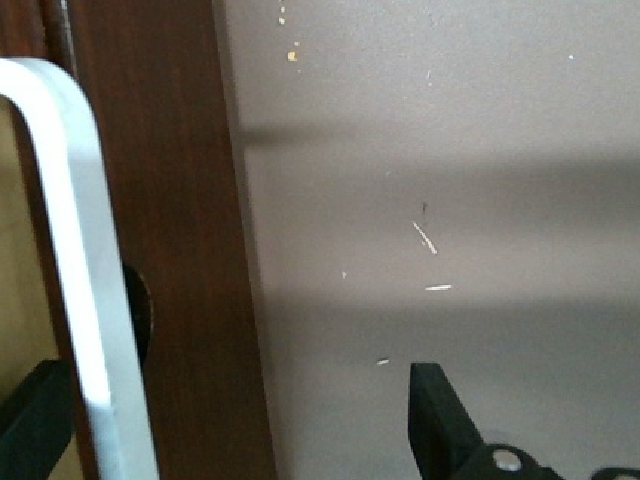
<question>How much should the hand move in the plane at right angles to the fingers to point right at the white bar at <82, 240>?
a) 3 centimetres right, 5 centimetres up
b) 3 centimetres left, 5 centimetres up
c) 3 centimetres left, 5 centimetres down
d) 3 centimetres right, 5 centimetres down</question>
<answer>b) 3 centimetres left, 5 centimetres up</answer>
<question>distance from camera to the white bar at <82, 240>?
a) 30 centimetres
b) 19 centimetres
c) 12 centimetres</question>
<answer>c) 12 centimetres</answer>
